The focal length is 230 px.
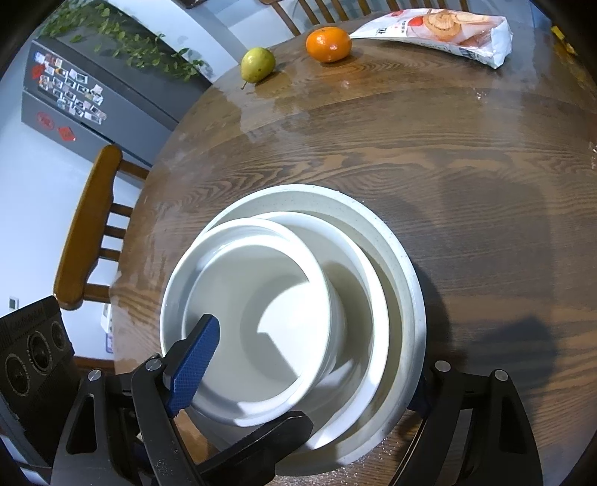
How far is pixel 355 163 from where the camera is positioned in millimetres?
166

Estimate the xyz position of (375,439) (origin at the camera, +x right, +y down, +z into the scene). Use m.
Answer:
(0.027, 0.068, 0.055)

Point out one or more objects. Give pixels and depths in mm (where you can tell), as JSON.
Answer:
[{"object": "shallower dish", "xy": [368, 276], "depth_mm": 75}, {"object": "wide plate", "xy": [405, 269], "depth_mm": 73}, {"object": "snack bag", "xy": [441, 27]}, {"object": "small bowl", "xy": [269, 310], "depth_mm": 120}, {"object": "pear", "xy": [258, 63], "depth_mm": 266}]

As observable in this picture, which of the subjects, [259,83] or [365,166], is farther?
[259,83]

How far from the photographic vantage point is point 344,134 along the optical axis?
182 millimetres

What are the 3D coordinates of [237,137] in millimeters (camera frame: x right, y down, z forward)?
(-77, -134, 265)

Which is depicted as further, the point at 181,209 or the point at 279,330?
the point at 181,209

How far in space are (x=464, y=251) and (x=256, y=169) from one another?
194 millimetres

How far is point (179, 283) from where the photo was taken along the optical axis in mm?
100

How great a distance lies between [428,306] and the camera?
111mm

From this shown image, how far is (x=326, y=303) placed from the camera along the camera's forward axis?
0.230 ft

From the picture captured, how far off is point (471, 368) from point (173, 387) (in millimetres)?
142

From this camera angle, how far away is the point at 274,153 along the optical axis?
21.5 cm

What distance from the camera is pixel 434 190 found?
0.428 ft

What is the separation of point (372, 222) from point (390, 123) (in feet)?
0.434

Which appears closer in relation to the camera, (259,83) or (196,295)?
(196,295)

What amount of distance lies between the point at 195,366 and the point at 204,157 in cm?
28.8

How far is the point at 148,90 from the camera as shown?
29.26 inches
